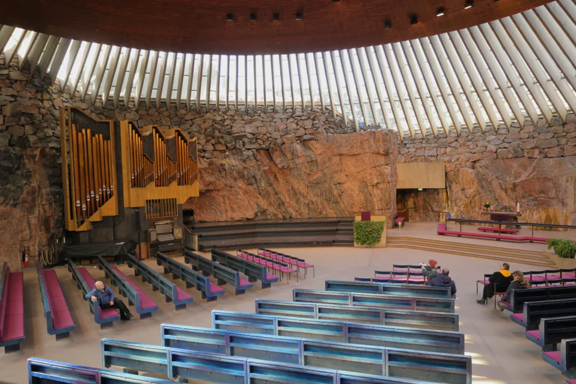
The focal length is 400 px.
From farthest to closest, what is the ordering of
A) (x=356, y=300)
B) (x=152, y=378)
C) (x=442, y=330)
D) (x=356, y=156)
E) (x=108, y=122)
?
(x=356, y=156)
(x=108, y=122)
(x=356, y=300)
(x=442, y=330)
(x=152, y=378)

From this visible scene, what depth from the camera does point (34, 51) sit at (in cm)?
1064

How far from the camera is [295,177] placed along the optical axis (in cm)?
1591

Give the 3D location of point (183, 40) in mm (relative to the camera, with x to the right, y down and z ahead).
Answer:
(-2635, -3824, 10040)

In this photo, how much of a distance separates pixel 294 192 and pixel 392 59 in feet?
19.9

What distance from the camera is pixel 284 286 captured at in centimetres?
817

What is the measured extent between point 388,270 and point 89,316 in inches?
255

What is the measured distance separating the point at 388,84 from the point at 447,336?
39.7 ft

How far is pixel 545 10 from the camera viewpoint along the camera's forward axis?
1055 cm

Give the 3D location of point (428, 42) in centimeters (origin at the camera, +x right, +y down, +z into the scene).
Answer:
(449, -479, 1286)

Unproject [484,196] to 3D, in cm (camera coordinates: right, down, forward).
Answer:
(796, 20, 1632)

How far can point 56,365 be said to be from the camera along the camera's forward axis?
3404mm

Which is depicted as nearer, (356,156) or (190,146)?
(190,146)

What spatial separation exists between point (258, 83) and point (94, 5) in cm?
837

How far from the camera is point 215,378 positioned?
3.67 m

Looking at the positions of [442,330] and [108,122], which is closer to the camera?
[442,330]

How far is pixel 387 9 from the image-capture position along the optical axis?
8.46 m

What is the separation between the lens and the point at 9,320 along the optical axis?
5.61 metres

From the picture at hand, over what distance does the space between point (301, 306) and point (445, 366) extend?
2163 millimetres

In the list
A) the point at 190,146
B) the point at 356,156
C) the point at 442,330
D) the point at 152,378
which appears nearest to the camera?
the point at 152,378

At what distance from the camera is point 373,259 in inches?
422

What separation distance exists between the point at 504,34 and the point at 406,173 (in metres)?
6.77

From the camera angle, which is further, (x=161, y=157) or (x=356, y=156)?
(x=356, y=156)
